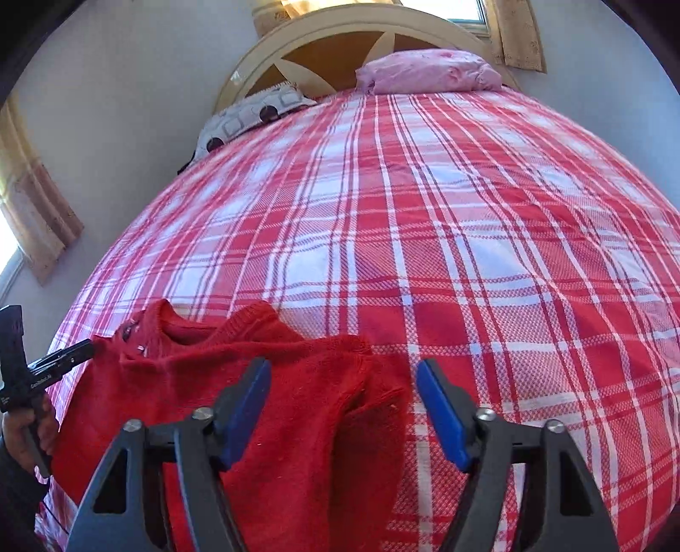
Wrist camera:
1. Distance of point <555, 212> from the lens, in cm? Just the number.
19.8
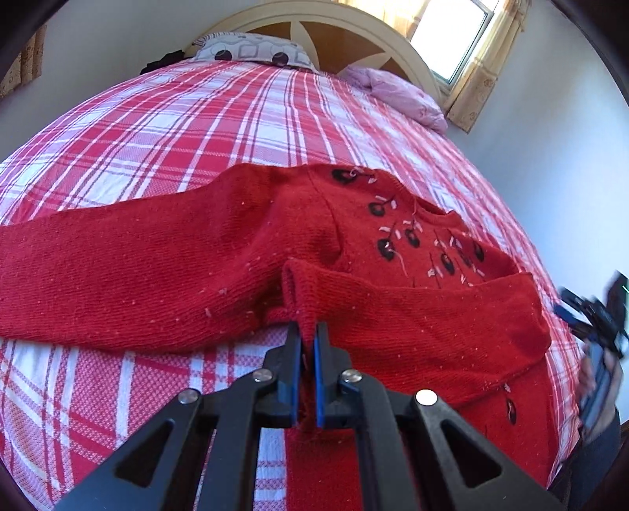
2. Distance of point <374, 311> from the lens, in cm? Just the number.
15.2
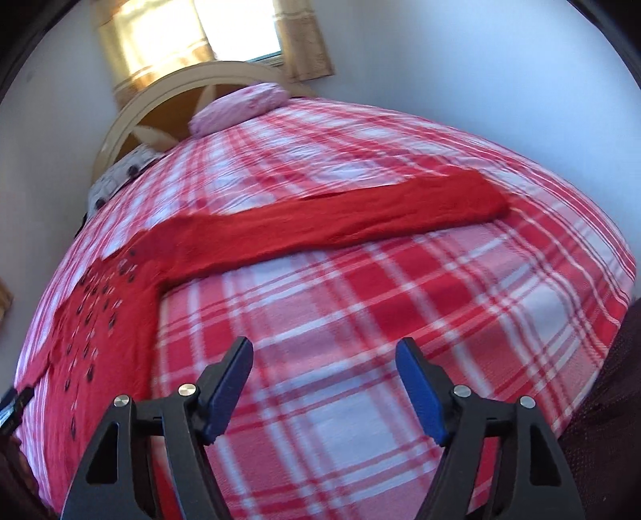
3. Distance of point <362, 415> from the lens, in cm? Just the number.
12.6
